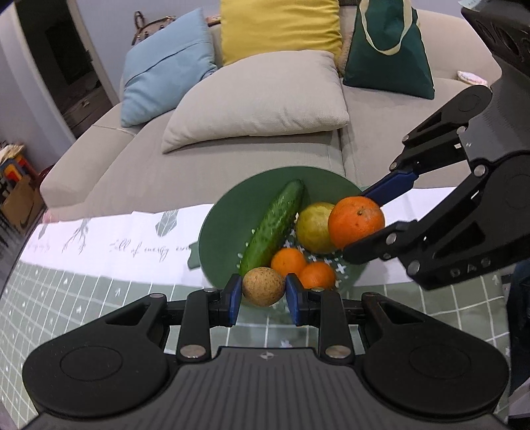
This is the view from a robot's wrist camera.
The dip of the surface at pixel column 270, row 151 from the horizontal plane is 7°.
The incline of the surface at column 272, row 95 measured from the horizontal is 12°.
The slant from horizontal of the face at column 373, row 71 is 79°.
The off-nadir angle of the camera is 43°.
